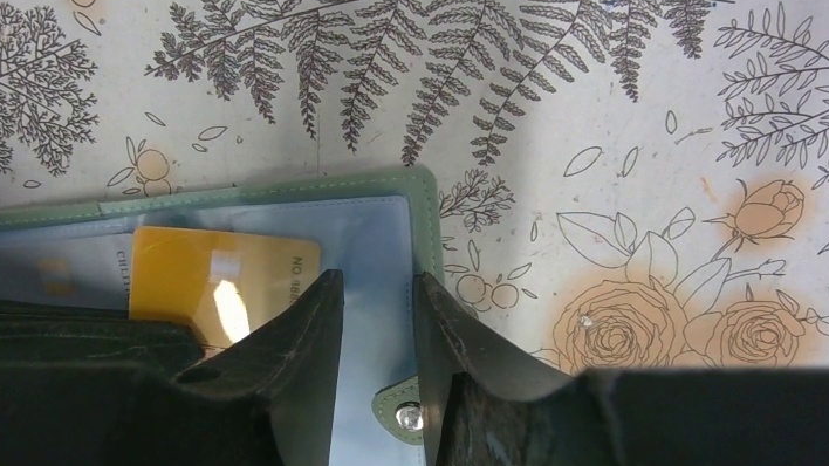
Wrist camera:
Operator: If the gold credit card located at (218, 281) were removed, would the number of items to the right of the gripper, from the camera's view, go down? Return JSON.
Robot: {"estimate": "no"}
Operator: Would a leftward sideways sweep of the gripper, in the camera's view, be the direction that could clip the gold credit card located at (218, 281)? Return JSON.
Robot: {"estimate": "yes"}
